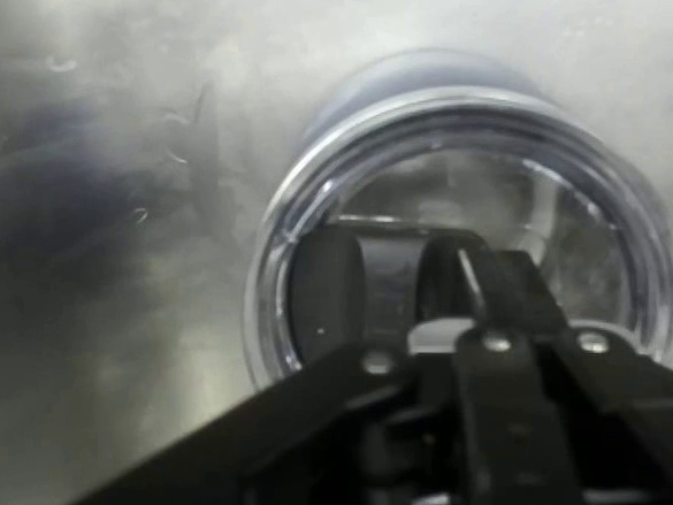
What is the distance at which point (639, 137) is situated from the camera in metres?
0.268

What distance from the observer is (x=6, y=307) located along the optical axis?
0.795ft

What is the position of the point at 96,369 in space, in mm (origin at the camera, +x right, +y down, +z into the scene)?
(-82, 40, 293)

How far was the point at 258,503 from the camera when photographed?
9.7 centimetres

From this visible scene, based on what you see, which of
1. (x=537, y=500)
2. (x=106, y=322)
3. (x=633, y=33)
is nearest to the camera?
(x=537, y=500)

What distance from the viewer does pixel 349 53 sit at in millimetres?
266

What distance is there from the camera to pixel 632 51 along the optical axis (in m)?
0.259

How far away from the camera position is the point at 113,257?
287 mm

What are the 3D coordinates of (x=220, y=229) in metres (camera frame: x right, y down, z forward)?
(-0.040, -0.008, 0.288)

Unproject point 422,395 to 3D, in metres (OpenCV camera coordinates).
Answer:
(0.013, 0.021, 0.124)

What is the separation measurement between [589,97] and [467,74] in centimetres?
4.1

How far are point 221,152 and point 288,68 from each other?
36mm

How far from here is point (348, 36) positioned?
264mm

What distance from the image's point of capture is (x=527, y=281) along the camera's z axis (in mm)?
154

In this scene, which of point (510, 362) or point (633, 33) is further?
point (633, 33)

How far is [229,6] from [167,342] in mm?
119

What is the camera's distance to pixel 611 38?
0.847 ft

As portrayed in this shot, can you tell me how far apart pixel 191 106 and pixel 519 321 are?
0.552ft

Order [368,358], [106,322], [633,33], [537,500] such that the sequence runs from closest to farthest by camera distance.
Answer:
[537,500]
[368,358]
[633,33]
[106,322]

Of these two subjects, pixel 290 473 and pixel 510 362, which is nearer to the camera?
pixel 290 473

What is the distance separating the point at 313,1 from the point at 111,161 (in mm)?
85

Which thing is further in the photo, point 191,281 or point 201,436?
point 191,281

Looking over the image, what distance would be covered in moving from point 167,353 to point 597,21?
183 mm
